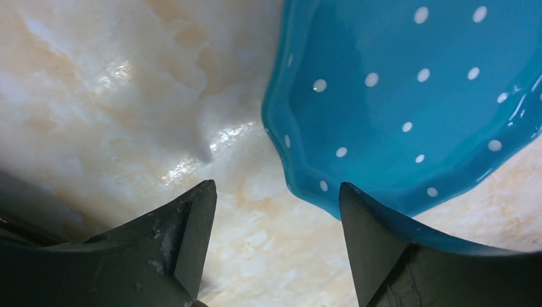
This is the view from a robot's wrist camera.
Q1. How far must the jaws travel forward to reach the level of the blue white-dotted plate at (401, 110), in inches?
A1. 1.9 in.

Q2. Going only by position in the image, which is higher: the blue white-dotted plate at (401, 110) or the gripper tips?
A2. The blue white-dotted plate at (401, 110).

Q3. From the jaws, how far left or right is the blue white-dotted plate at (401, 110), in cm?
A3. Right: 7.8 cm.

